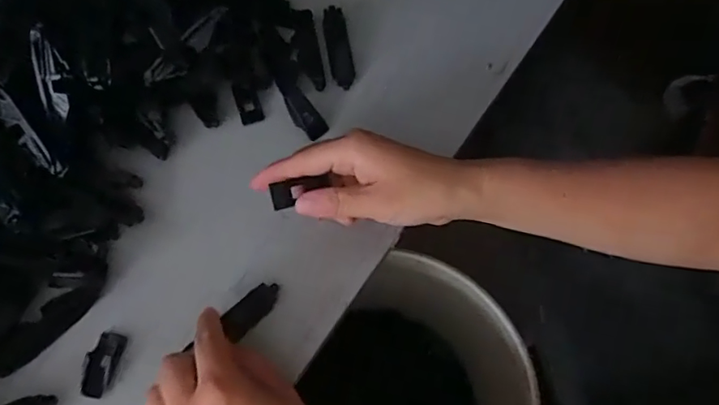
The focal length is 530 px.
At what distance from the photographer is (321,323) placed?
1.179 feet

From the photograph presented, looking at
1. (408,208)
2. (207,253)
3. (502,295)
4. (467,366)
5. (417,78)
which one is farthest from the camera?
(467,366)

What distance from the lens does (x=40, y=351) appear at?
34.7 cm

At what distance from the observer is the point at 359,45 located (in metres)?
0.45

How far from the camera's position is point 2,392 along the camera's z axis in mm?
333

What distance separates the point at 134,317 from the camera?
1.178ft

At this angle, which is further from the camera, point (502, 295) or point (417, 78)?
point (502, 295)

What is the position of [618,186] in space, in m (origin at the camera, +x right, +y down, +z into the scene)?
(0.166, -0.010, 0.348)

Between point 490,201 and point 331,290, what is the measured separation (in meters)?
0.12

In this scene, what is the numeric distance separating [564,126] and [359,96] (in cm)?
22.4

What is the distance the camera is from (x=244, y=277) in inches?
14.54

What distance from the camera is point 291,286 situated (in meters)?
0.37

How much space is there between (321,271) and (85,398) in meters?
0.17

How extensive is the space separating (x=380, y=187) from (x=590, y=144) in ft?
0.98

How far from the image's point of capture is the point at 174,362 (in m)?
0.30

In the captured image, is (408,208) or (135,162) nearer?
(408,208)

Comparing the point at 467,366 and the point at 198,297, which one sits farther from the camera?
the point at 467,366

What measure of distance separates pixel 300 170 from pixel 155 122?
13.4 cm

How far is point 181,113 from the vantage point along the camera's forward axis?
1.353 feet

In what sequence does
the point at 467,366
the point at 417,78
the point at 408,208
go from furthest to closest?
the point at 467,366 → the point at 417,78 → the point at 408,208

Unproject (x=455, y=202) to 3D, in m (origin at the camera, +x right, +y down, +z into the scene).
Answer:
(0.061, 0.000, 0.339)

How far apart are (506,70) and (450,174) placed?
0.17m

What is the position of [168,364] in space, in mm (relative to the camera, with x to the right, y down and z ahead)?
(-110, 93, 299)
